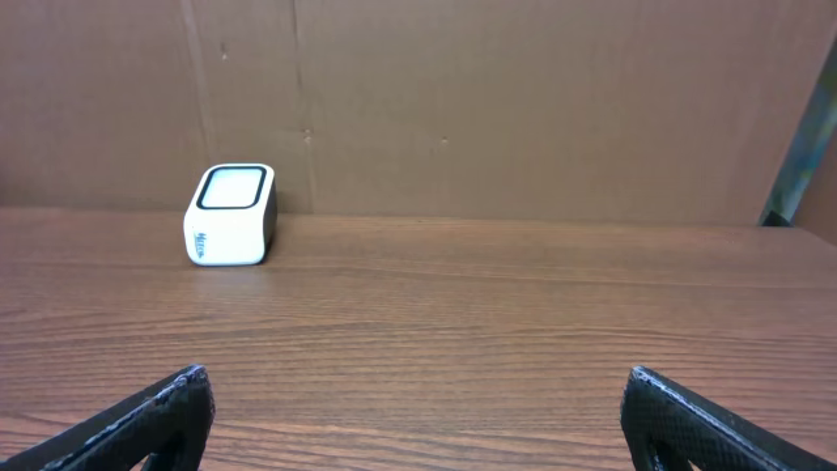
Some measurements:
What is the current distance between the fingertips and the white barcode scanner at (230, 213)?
approx. 45 cm
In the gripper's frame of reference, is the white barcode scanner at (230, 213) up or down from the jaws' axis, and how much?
11 cm down
